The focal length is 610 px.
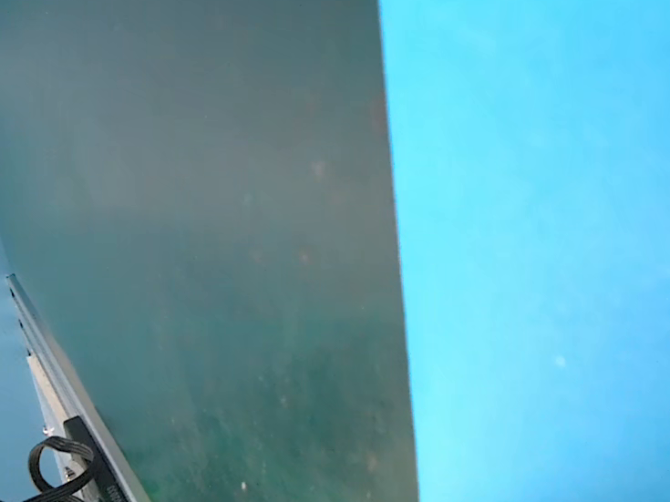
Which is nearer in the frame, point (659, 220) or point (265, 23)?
point (659, 220)

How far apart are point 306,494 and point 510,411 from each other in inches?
2.82

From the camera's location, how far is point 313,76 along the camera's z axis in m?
0.084

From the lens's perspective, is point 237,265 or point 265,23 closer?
point 265,23

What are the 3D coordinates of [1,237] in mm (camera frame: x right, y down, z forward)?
(-260, -9, 529)

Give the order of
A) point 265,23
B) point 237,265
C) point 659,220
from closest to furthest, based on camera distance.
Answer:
1. point 659,220
2. point 265,23
3. point 237,265

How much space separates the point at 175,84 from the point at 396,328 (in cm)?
7.0

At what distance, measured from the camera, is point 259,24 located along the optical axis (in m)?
0.093

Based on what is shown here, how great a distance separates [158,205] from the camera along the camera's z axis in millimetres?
160

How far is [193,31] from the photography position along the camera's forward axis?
11.2 cm

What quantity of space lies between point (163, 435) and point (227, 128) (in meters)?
0.146

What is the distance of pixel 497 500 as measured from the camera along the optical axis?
7.6 cm

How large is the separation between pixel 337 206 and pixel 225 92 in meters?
0.033

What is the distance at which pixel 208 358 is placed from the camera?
0.161 m

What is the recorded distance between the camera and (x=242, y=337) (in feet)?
0.445

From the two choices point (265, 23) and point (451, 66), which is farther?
point (265, 23)

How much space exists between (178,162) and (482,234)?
90mm

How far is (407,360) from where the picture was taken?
0.086 m

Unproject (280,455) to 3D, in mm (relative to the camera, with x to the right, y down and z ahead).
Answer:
(-11, 42, 136)

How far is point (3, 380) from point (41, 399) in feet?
0.124

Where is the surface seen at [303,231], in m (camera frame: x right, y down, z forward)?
(-0.004, -0.003, 0.100)

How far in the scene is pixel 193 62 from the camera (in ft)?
0.381

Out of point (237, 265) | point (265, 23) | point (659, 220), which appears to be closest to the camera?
point (659, 220)
